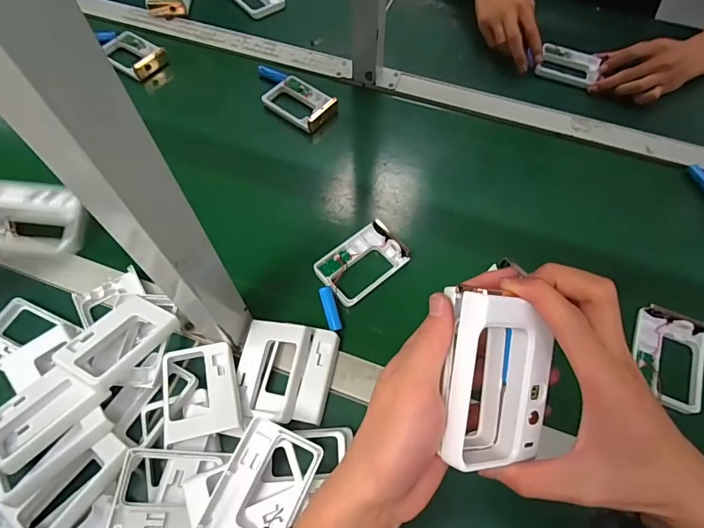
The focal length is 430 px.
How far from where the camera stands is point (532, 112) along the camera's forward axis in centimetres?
62.2

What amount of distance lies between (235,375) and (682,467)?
34.9 cm

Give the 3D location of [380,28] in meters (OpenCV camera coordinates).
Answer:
(0.039, -0.319, 0.581)

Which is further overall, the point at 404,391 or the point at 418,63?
the point at 418,63

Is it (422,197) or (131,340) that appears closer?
(131,340)

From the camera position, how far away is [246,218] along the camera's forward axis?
0.511 metres

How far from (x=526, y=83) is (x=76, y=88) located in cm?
66.2

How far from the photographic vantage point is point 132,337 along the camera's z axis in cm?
44.4

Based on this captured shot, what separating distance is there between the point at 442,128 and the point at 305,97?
208 millimetres

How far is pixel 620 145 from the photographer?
598 mm

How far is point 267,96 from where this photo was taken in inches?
25.13

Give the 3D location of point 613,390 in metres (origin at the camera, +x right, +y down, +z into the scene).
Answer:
(0.131, 0.063, 0.212)

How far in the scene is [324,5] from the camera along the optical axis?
74.5 centimetres

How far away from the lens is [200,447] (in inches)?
15.16

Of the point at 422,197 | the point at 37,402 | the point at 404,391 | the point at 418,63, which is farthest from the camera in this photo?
the point at 418,63

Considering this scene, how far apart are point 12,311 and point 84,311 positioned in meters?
0.079

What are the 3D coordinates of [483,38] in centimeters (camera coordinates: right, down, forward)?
(21.0, -36.0, 68.1)

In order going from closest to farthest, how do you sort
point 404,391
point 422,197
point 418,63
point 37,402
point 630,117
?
point 404,391 → point 37,402 → point 422,197 → point 630,117 → point 418,63

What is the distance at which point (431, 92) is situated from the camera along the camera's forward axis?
647 millimetres

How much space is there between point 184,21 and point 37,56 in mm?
690

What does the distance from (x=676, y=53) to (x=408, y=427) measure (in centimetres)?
70.8

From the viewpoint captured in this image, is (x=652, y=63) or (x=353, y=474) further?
(x=652, y=63)

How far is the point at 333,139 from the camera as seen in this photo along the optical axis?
636mm
